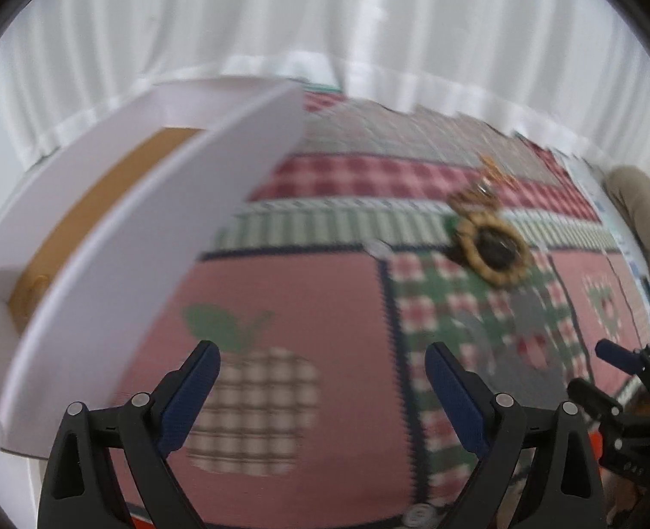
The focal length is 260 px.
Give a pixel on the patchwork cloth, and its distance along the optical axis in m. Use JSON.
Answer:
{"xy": [280, 286], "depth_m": 0.220}

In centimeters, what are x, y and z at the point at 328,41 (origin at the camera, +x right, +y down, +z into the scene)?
(0.9, -50.3, 44.1)

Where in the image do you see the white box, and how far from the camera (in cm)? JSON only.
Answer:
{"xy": [151, 243], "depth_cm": 16.5}

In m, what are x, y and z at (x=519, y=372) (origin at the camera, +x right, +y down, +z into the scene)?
(0.177, 0.096, 0.177)

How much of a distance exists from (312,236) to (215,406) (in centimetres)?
17.3

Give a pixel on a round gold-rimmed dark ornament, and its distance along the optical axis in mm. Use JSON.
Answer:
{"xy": [492, 248], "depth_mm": 229}

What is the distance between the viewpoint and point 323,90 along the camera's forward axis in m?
0.505

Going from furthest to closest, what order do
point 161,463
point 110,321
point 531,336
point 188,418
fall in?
point 531,336 > point 110,321 > point 188,418 > point 161,463

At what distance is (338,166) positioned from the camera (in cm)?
32.7

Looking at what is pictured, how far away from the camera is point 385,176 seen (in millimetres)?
320

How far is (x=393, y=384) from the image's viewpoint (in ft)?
0.576

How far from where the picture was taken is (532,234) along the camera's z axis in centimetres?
28.5

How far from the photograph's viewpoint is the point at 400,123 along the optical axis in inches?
16.95

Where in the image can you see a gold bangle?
[38, 285]

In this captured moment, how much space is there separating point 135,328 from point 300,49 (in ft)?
2.072

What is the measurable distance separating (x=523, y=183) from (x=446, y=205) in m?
0.228

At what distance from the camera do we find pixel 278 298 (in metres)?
0.214

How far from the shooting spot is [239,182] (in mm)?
254

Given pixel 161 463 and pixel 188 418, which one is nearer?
pixel 161 463

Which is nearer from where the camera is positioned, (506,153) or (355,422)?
(355,422)

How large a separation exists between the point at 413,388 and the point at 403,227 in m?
0.163
